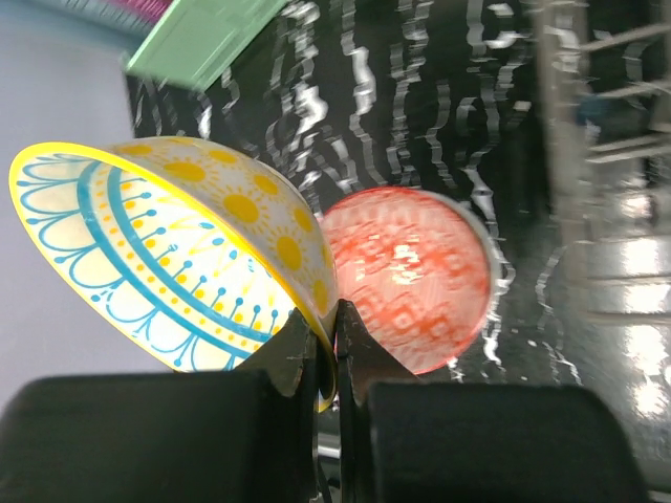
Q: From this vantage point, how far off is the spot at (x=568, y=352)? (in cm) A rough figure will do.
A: Approx. 30 centimetres
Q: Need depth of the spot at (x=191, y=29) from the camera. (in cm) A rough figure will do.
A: Approx. 33 centimetres
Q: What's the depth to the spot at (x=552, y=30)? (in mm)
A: Approx. 273 millimetres
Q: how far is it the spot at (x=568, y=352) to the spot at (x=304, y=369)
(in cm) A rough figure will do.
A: Approx. 28 centimetres
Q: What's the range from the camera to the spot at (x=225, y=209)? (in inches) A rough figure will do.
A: Approx. 4 inches
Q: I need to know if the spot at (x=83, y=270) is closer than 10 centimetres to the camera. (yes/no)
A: No
